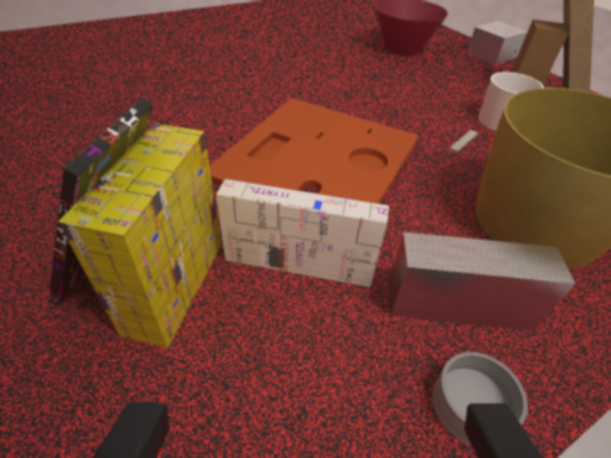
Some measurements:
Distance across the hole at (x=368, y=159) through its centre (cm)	4.9
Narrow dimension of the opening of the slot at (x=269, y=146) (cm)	2.9
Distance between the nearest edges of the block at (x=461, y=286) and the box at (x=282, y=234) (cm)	1.6
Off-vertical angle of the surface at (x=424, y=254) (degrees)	90
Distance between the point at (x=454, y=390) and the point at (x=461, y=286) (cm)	7.7
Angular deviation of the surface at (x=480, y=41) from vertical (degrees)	0
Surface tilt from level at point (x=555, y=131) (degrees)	84
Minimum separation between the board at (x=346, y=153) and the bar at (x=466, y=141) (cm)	4.4
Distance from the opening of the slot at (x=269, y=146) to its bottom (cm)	1.0
